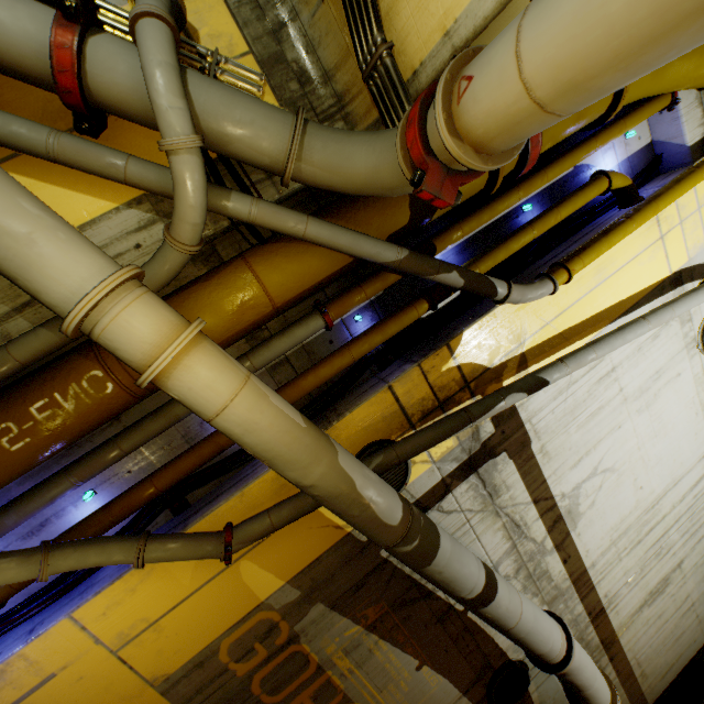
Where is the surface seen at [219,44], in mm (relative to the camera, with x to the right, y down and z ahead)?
(-1225, -2840, 3252)

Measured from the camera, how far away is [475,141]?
198 cm

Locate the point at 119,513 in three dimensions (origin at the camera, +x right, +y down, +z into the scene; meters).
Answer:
(-2.35, 1.63, 3.56)

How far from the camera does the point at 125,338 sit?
2277mm

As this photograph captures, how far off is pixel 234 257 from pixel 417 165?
2.00 metres

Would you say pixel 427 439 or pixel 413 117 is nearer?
pixel 413 117

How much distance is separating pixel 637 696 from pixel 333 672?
7029 millimetres

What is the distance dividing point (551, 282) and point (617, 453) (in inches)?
139

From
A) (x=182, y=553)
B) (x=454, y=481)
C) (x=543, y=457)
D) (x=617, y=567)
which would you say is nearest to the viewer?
(x=182, y=553)

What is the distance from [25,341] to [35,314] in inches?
13.3

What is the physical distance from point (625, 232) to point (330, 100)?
4111 millimetres

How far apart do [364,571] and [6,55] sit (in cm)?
585

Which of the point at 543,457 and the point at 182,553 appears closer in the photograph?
the point at 182,553

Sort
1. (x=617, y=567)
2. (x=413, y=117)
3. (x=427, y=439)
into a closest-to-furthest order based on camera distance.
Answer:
(x=413, y=117) < (x=427, y=439) < (x=617, y=567)

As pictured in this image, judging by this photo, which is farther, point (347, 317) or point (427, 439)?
point (347, 317)

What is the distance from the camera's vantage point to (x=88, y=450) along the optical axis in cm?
376

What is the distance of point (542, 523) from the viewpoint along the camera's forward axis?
5.52m

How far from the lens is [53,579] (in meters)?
3.82

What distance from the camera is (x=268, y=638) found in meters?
4.26

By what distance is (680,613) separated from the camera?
718 cm

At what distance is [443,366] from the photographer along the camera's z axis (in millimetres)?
4523

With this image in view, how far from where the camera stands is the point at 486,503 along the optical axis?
508cm

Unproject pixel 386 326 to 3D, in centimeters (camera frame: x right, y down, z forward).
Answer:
(42, -31, 424)
